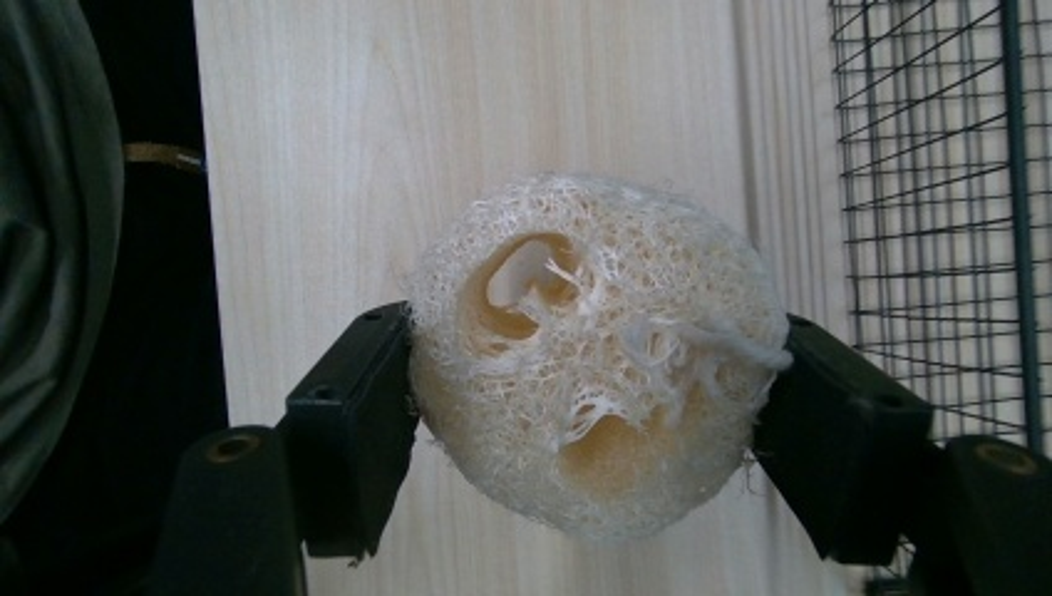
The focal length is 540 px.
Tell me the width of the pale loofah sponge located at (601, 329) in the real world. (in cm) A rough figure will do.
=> 5
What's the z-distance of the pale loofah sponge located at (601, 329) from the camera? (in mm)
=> 67
